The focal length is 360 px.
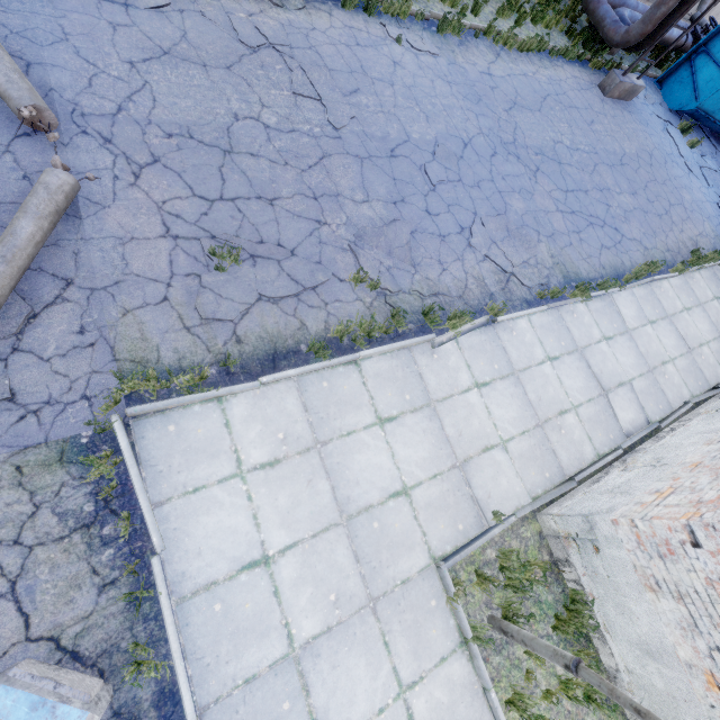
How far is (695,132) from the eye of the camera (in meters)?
15.4

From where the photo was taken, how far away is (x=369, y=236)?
6387 mm

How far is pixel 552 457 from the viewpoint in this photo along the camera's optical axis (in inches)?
247

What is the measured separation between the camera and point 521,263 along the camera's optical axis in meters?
7.82

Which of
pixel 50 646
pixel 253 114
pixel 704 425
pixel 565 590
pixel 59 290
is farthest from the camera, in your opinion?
pixel 704 425

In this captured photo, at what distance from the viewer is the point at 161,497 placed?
3.98 m

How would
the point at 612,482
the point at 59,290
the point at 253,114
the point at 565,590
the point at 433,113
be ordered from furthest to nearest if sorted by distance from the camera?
the point at 433,113 > the point at 253,114 > the point at 612,482 > the point at 565,590 > the point at 59,290

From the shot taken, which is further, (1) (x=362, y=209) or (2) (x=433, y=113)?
(2) (x=433, y=113)

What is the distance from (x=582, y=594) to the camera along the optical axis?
5281 mm

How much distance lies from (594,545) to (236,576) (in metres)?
4.70

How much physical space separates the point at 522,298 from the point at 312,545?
610cm

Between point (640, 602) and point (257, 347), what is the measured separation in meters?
5.98

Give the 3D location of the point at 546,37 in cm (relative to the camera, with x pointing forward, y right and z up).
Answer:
(1287, 665, 1152)

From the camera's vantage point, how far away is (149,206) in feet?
16.7

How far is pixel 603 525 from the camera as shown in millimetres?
4777

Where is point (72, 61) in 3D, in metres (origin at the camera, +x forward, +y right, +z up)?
(5.44, -4.34, 4.51)

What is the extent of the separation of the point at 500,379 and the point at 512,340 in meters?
0.96

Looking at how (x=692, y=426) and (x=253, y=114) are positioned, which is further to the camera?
(x=692, y=426)

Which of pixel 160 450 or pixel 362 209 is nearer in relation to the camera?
pixel 160 450

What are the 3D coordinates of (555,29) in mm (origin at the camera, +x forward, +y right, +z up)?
(13477, 7307, 12361)

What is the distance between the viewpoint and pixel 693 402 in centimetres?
819

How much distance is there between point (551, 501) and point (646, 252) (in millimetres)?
8361

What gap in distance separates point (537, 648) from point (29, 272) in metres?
7.32
